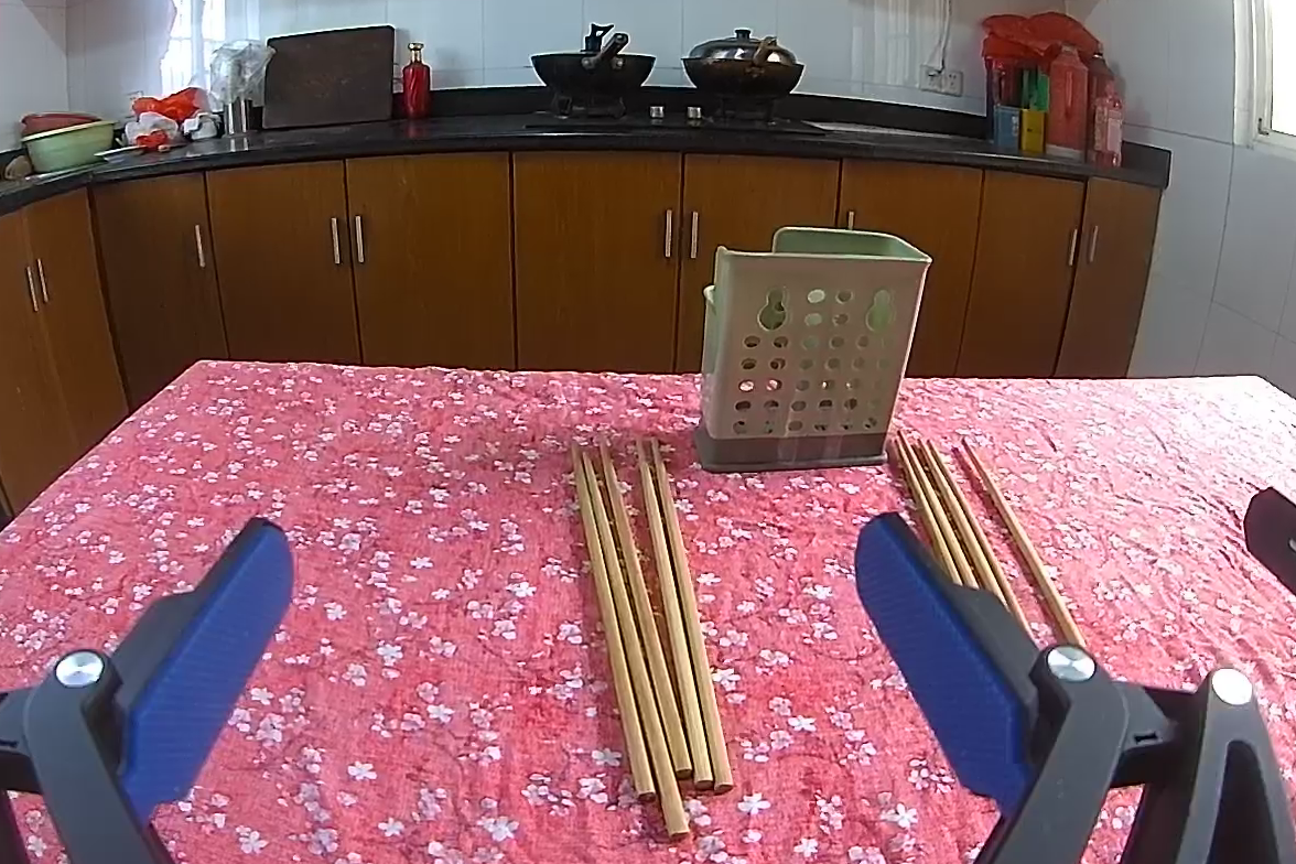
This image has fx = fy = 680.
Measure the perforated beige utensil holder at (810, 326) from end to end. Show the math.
Real size ~ 15.7 cm
Edge pixels: (805, 467), (821, 229)
Size in pixels = sqrt((821 - 805)**2 + (467 - 229)**2) = 239 px
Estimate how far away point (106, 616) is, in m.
0.262
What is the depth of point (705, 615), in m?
0.300
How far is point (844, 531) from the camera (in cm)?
35.5
